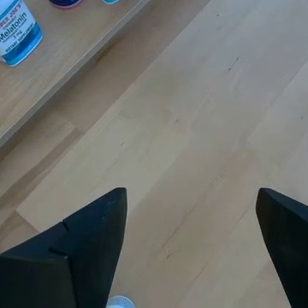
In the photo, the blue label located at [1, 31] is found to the left of the gripper.
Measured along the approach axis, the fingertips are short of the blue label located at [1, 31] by 14.3 cm.
